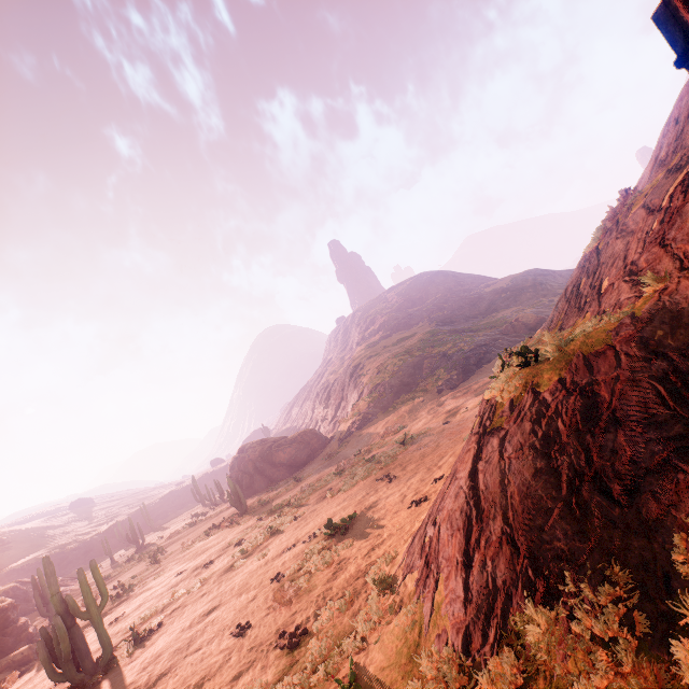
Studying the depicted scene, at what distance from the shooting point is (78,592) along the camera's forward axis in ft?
98.1

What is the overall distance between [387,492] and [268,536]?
6.48 metres

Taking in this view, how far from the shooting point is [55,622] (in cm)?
1006

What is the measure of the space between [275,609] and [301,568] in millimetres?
2064

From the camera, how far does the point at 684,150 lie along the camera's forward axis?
8102mm

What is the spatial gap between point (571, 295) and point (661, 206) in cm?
416

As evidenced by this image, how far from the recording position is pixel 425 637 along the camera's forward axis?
17.0 feet

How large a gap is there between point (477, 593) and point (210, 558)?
17.2 m

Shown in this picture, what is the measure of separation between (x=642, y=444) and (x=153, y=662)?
12.7 metres

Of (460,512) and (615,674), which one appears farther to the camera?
(460,512)

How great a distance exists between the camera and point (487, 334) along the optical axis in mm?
42375

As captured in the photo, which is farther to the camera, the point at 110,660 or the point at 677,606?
the point at 110,660

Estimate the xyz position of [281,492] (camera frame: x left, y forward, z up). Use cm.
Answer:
(476, 2606, -1120)

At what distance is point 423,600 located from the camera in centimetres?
571

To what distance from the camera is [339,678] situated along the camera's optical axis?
5.25 m

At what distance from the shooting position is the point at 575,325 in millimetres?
8500

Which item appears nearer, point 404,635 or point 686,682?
point 686,682

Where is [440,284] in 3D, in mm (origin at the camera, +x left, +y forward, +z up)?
(-21012, 75125, 13029)

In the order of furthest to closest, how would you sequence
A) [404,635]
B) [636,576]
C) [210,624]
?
[210,624]
[404,635]
[636,576]

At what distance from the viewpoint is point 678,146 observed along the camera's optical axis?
8.91 meters

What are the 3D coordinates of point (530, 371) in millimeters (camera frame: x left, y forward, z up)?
(-3512, 6516, -519)

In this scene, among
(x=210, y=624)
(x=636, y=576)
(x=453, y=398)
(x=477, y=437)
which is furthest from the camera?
(x=453, y=398)

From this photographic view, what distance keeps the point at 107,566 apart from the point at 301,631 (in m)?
43.7
